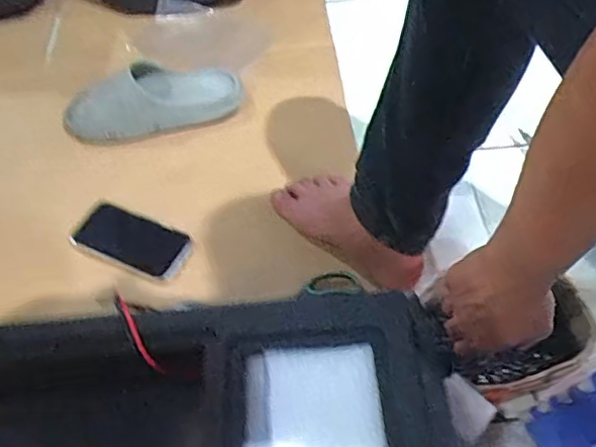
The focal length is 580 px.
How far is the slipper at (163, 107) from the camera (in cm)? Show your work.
Edges: (63, 119), (239, 79)
Real span across the line of sight ≈ 28.7 cm
Span in the image = sqrt((239 - 63)^2 + (119 - 79)^2) = 180 px
Depth = focal length * real span / span in the image = 580 * 28.7 / 180 = 92.5 cm
